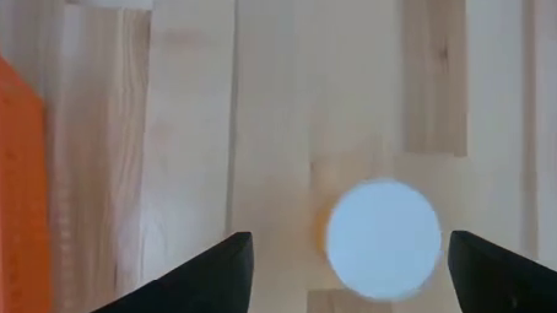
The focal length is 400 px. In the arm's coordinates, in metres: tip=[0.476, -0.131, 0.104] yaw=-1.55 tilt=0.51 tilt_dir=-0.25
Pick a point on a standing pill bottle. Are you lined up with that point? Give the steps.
Standing pill bottle: pixel (382, 237)
Where the gripper would land: (331, 246)
Error right in the picture ≈ 0.019 m
Error up in the picture ≈ 0.004 m
Picture right, in the arm's axes = (cos(yaw), sin(yaw)) = (cos(-1.55), sin(-1.55)) = (0.021, -1.000)
Picture up, in the arm's axes = (-sin(yaw), cos(yaw)) = (1.000, 0.021)
Move = error right * picture right + error up * picture up = 0.019 * (0.021, -1.000) + 0.004 * (1.000, 0.021) = (0.004, -0.019) m
New position = tip + move = (0.476, -0.131) + (0.004, -0.019) = (0.480, -0.150) m
Distance to move = sqrt(0.004^2 + (-0.019)^2) = 0.019 m
Lined up (within 0.02 m)? 0.019 < 0.02, so yes
